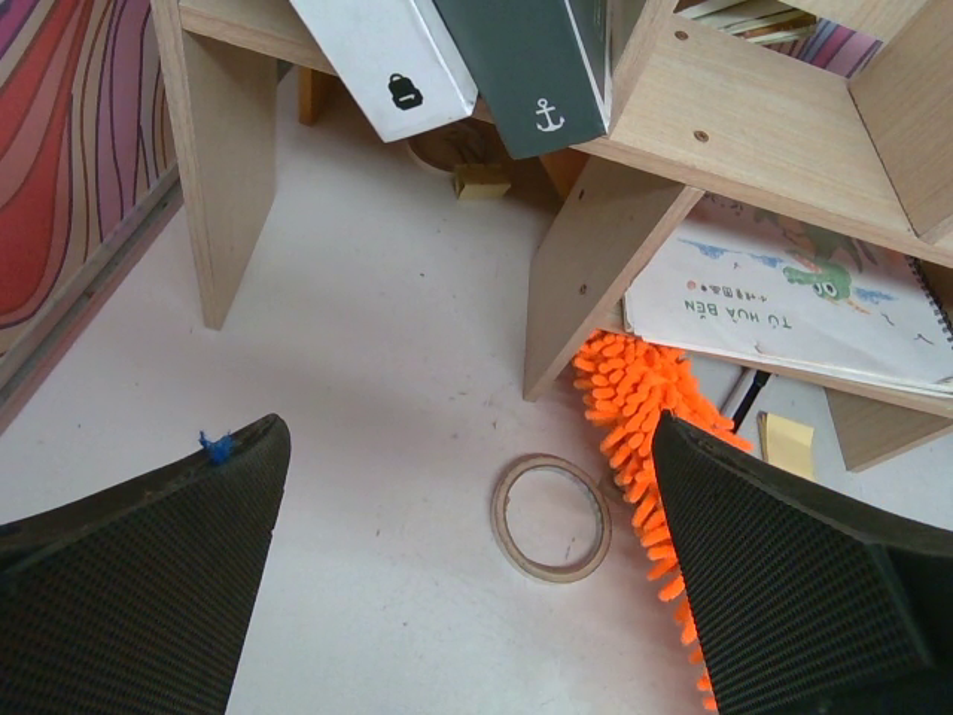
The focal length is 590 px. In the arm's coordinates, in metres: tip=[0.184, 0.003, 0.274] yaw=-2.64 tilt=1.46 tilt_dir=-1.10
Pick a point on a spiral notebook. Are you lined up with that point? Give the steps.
Spiral notebook: at (763, 286)
Spot straight below the gripper: (351, 610)
Gap right in the picture ~ 0.262 m
Gap up in the picture ~ 0.212 m
Picture right, in the arm's axes = (cos(yaw), sin(yaw)) = (cos(-2.64), sin(-2.64)) = (-0.877, -0.481)
Picture up, in the arm's axes = (-sin(yaw), cos(yaw)) = (0.481, -0.877)
Move = gap right * picture right + gap up * picture up = 0.262 * (-0.877, -0.481) + 0.212 * (0.481, -0.877) = (-0.128, -0.312) m
Goal = tip + move = (0.184, 0.003) + (-0.128, -0.312) = (0.056, -0.309) m
Distance to move = sqrt((-0.128)**2 + (-0.312)**2) = 0.337 m
Lined up (within 0.02 m)? 0.337 >= 0.02, so no
